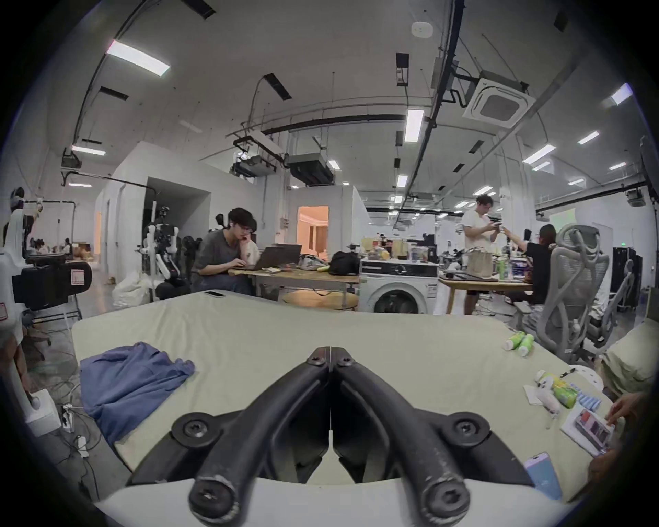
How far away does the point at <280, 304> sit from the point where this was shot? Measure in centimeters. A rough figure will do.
In camera coordinates, the point at <280, 304> has a depth of 117 centimeters.
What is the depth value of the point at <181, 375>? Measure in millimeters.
In camera coordinates, the point at <181, 375> has a depth of 350 millimeters.
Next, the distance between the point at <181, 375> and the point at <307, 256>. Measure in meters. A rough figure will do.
The point at <181, 375> and the point at <307, 256> are 1.33 meters apart.
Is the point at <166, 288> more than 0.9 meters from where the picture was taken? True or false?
True.
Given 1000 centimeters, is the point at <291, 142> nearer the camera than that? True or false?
True.
